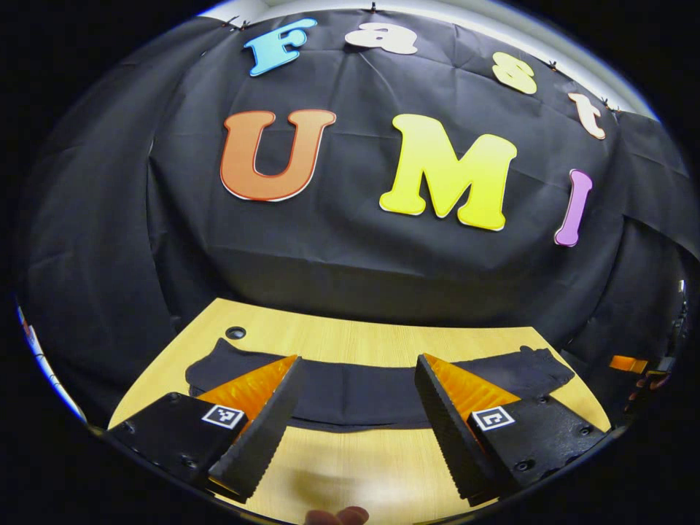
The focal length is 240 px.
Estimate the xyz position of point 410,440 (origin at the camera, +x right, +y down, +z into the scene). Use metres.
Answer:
(0.094, 0.338, 0.271)

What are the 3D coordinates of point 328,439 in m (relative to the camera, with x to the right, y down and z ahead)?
(-0.042, 0.314, 0.266)

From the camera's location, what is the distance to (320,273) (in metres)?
0.621

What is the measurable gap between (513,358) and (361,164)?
719 millimetres

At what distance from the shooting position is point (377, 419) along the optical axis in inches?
12.21

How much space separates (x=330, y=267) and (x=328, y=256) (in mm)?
36

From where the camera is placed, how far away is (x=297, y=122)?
0.502 m

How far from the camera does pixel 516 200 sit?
527 millimetres

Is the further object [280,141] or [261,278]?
[261,278]

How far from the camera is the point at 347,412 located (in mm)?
322

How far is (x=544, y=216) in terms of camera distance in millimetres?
532

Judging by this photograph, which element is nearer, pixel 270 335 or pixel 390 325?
pixel 270 335

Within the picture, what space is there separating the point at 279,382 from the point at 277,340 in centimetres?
44.7

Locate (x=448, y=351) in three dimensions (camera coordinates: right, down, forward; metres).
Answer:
(0.261, 0.269, 0.543)

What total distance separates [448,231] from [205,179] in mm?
704

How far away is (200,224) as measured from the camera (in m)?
0.582

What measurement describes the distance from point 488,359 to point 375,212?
20.74 inches

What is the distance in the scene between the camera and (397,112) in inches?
19.09

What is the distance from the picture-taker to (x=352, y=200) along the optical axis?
22.23 inches

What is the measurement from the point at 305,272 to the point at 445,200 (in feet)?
1.413
